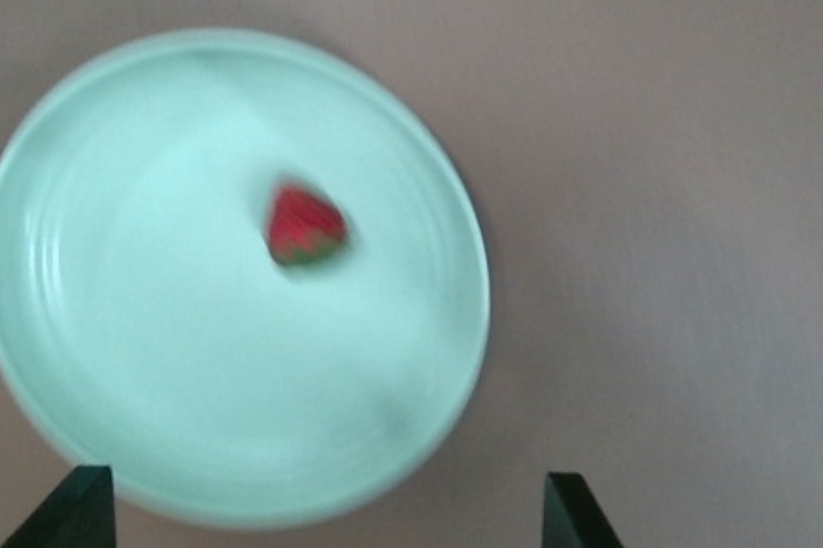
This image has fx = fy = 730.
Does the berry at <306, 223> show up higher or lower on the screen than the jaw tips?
higher

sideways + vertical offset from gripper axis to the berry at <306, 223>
1.6 centimeters to the left and 5.7 centimeters up

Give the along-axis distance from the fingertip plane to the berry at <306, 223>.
12.2 centimeters

